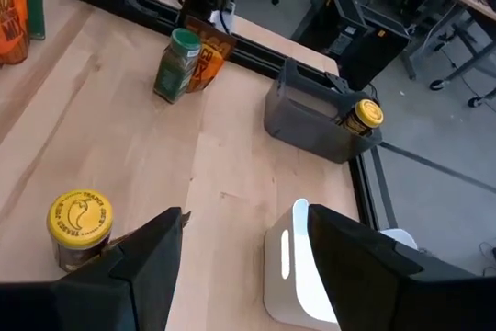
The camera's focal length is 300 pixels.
Rejecting the object shown lower in the frame, which of the yellow-lidded jar at (79, 220) or the green-lidded jar at (181, 51) would be chosen?
The green-lidded jar.

A curtain drawn across the picture starting from the right side would cover which first, the yellow-lidded jar at (79, 220) or the green-lidded jar at (181, 51)?
The green-lidded jar.

A curtain is raised over the photo from its bottom edge. Which of the green-lidded jar at (181, 51) or the yellow-lidded jar at (79, 220) gets covered first?
The yellow-lidded jar.

To help a person at the camera spot the yellow-lidded jar at (79, 220), should I tell them it's right or left of the green-lidded jar at (181, 51)?
Left.

